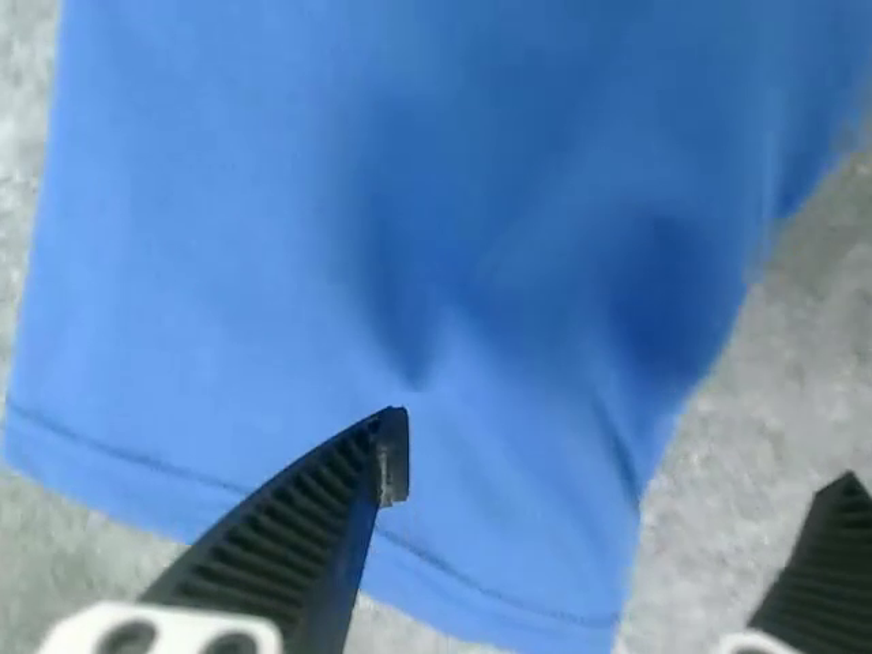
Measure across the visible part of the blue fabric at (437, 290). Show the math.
Actual size ≈ 16.7 cm
Opposite edges: (36, 234), (730, 331)
Size in the image = √((730 - 36)² + (331 - 234)²) = 701 px
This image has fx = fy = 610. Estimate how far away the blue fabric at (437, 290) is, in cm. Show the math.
Distance = focal length · actual size / size in the image = 610 · 16.7 / 701 = 14.5 cm
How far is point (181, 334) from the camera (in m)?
0.16
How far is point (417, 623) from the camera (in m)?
0.18
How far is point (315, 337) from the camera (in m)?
0.15
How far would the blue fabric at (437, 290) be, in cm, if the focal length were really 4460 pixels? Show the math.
Distance = focal length · actual size / size in the image = 4460 · 16.7 / 701 = 106.3 cm
